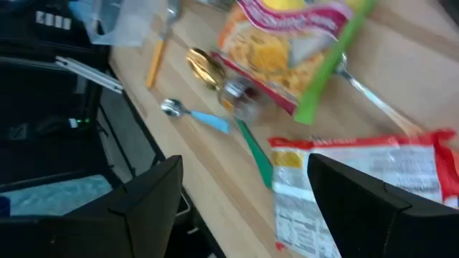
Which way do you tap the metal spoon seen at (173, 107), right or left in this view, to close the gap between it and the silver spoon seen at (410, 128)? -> right
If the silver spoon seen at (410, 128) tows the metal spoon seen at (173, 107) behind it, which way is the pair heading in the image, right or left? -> right
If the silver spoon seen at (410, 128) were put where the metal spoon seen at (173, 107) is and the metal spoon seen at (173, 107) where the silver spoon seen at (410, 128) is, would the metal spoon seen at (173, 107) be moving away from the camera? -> no
